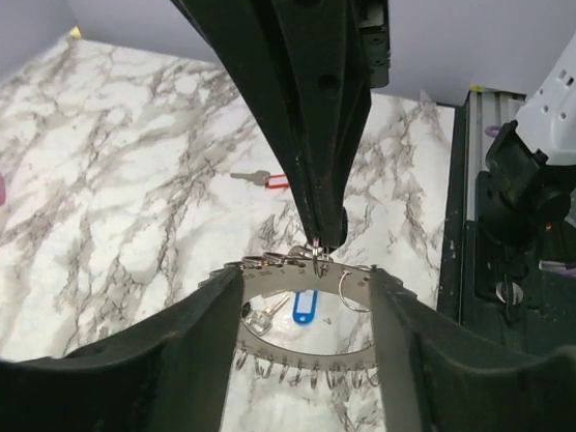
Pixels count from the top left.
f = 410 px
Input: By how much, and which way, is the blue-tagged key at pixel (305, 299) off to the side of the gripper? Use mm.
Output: 12 millimeters left, approximately.
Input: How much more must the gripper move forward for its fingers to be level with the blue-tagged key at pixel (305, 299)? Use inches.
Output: 5.3 inches along the approach axis.
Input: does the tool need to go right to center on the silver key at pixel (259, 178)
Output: no
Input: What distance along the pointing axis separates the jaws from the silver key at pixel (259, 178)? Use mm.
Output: That'd be 311 millimeters.
